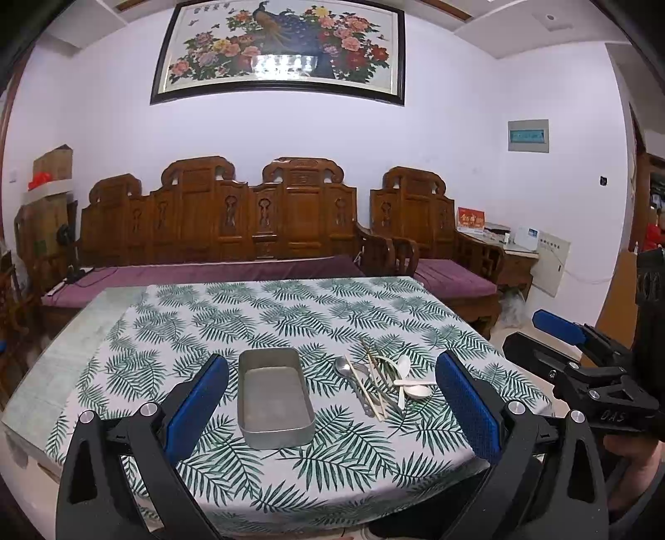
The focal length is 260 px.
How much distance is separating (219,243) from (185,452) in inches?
62.65

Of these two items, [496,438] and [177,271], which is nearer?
[496,438]

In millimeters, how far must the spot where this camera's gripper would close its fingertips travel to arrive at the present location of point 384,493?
336

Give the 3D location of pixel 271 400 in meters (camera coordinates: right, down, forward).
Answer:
(-0.115, 0.225, 0.441)

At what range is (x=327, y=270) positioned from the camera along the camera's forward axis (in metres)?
1.433

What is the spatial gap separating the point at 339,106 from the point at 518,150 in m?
1.562

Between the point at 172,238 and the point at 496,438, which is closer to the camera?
the point at 496,438

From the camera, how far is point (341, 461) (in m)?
0.331

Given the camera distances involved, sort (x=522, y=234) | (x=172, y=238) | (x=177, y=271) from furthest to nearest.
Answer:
(x=522, y=234) > (x=172, y=238) > (x=177, y=271)

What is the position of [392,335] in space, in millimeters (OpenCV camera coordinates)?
(166, 144, 682)

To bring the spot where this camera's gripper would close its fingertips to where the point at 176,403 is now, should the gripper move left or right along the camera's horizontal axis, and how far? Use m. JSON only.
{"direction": "left", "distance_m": 0.058}

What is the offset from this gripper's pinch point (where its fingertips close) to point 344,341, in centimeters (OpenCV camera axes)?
(3.3, 11.6, 51.6)

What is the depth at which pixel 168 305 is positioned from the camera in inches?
28.86

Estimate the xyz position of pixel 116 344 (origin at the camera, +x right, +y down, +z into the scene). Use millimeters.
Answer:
(-594, 170, 504)

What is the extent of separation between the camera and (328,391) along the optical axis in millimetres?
478

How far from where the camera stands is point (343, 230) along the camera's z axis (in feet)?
5.422

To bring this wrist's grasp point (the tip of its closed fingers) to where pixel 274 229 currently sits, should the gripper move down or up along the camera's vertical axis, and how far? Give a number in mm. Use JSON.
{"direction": "up", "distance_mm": 366}

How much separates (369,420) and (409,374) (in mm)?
166

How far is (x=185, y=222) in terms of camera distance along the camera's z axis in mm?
1420

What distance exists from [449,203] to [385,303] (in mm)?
1361

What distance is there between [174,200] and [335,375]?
1.532 meters

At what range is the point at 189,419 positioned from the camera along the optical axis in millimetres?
76

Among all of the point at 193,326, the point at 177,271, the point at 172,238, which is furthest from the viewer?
the point at 172,238

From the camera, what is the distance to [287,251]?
5.214 feet

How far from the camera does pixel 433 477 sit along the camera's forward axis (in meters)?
0.305

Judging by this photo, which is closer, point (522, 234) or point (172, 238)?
point (172, 238)

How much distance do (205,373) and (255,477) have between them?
0.322 meters
